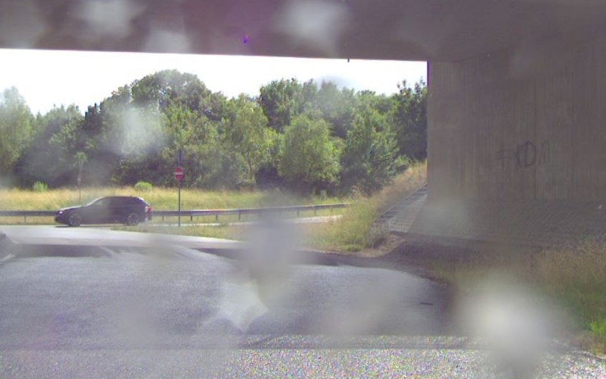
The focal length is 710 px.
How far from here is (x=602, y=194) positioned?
18.3m

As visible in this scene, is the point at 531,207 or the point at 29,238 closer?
the point at 29,238

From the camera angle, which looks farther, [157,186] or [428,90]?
[157,186]

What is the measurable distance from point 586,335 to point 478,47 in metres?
16.0

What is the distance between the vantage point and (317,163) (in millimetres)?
65040

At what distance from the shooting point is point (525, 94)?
69.3ft

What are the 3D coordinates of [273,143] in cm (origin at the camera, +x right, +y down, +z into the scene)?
(-293, -403, 6632)

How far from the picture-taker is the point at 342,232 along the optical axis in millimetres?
25418

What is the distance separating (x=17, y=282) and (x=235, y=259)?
545 centimetres

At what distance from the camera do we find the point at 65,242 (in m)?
16.6

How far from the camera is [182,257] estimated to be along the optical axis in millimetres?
14067

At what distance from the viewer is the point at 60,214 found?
38383 mm

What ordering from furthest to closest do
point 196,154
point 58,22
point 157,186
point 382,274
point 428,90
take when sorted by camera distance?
point 196,154, point 157,186, point 428,90, point 58,22, point 382,274

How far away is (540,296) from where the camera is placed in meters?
10.6

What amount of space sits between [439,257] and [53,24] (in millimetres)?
10760

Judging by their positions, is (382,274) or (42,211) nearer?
(382,274)

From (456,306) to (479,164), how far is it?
13717 millimetres

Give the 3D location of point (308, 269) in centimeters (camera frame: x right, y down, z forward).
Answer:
(5, 138, 1315)

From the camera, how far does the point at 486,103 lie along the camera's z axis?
74.5 ft

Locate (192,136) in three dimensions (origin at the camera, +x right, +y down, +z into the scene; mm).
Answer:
(-10815, -4941, 68928)

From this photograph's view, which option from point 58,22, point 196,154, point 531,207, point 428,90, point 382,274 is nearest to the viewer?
point 382,274

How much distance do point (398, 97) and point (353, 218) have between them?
54.3m

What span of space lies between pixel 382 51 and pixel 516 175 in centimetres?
544
